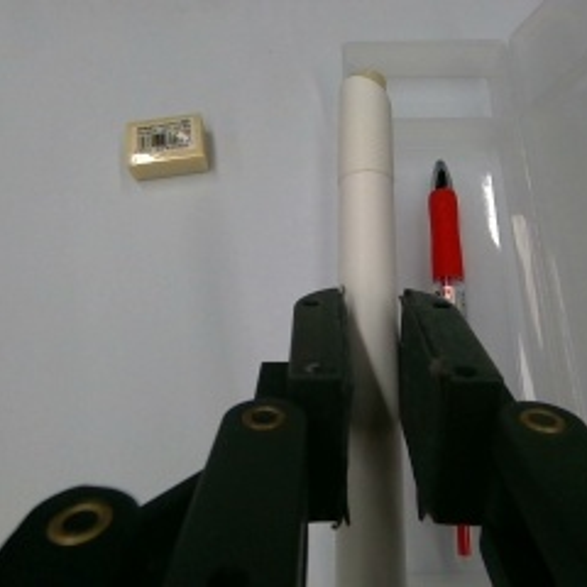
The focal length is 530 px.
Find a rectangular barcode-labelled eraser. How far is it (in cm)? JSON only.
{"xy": [165, 140], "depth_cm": 22.3}
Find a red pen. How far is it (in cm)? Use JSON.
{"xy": [446, 240], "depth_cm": 20.4}
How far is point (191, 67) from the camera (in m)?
0.25
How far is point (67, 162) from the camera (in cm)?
23.6
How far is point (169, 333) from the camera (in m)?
0.21
